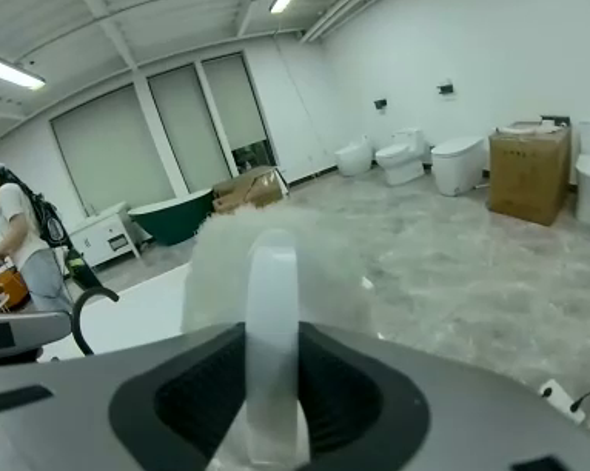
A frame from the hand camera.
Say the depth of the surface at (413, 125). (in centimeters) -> approx. 290 cm
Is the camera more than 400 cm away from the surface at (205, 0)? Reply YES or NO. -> NO
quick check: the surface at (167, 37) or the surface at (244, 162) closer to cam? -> the surface at (167, 37)
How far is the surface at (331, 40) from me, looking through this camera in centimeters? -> approx. 326 cm
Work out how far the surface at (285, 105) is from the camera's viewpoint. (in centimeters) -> approx. 371 cm
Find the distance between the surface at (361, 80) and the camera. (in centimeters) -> approx. 327 cm
